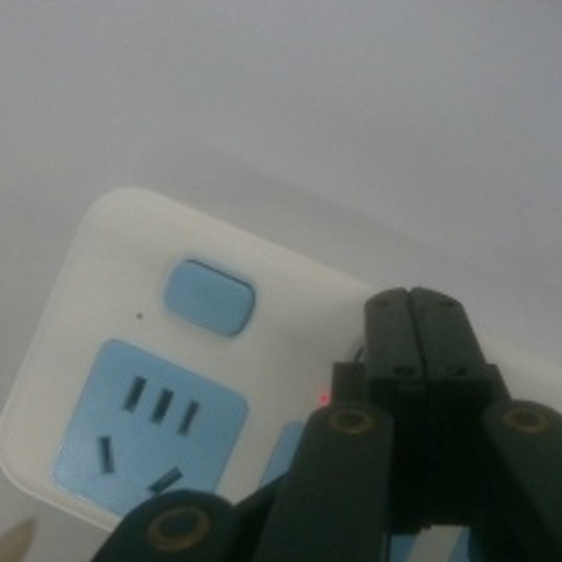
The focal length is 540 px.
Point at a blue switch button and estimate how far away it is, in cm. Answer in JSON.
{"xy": [209, 298], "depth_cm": 11.1}
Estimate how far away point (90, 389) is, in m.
0.113
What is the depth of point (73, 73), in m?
0.142
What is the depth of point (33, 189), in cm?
14.3
